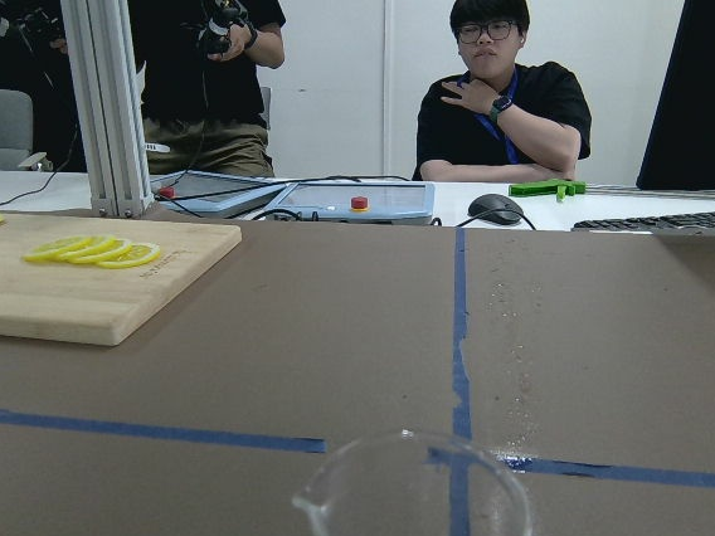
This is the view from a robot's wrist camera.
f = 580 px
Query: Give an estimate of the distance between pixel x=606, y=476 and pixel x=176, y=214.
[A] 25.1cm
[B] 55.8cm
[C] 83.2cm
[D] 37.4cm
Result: B
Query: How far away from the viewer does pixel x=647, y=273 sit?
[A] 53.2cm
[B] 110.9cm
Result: A
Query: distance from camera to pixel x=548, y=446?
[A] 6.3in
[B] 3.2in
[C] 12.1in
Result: C
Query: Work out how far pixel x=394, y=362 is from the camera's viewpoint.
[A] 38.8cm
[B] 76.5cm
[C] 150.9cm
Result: A
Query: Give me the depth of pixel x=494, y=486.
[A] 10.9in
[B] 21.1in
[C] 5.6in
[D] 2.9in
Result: A
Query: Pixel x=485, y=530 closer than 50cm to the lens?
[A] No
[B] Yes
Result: B
